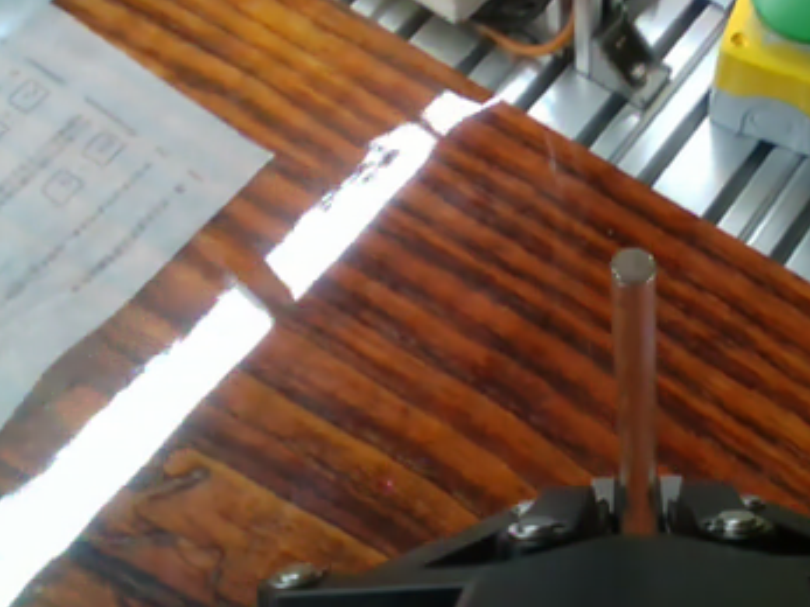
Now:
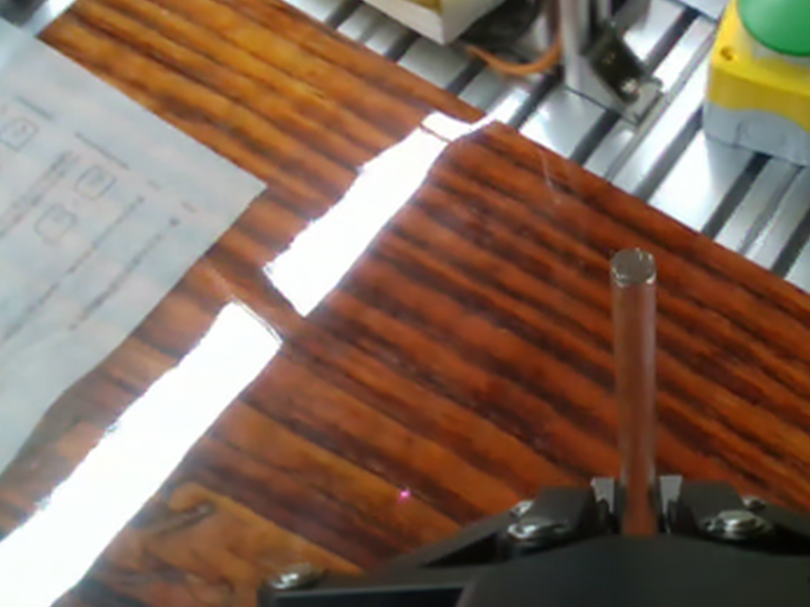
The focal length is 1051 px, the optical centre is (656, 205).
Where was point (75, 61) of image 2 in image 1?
[89, 28]
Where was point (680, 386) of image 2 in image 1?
[677, 369]
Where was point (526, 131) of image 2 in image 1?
[533, 113]
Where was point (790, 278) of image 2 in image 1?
[789, 266]
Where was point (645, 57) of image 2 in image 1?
[655, 42]
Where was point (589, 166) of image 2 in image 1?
[594, 149]
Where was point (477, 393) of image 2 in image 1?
[475, 368]
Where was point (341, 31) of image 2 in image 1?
[354, 7]
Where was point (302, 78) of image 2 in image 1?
[314, 52]
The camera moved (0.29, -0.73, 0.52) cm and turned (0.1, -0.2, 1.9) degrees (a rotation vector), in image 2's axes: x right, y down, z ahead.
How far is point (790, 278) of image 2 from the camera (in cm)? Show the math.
Same point in image 1: (789, 266)
Lens distortion: small
Corrected for the turn = (789, 266) rotated by (-0.1, 0.2, -1.9) degrees = (795, 263)
Parallax in y = 263 - 278 = -15 px
Pixels from centre = 263 - 205 = 58 px
Depth = (focal length * move down - pixels from centre * move ahead) / parallax = (1051 * (-0.73) - 58 * 0.52) / (-15) = (-767.23 - 30.16) / (-15) = -797.39 / (-15) = 53.2 cm
